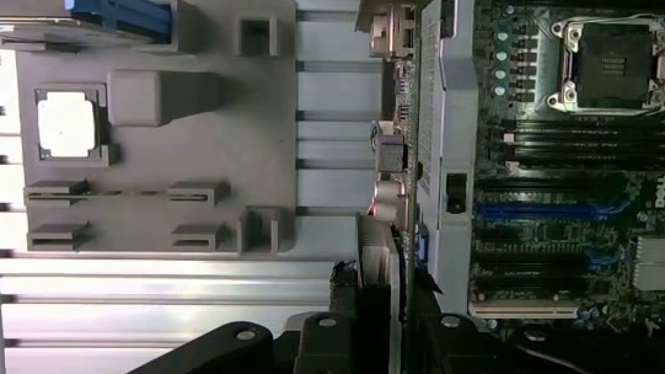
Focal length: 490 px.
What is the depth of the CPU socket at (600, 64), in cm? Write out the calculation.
Physical span ≈ 8.1 cm
Edge pixels: (561, 64), (664, 66)
Apparent span = √((664 - 561)² + (66 - 64)²) = 103 px
Depth = focal length × physical span / apparent span = 490 × 8.1 / 103 = 38.5 cm
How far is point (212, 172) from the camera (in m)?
0.393
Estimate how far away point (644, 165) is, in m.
0.384
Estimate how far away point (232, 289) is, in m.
0.410
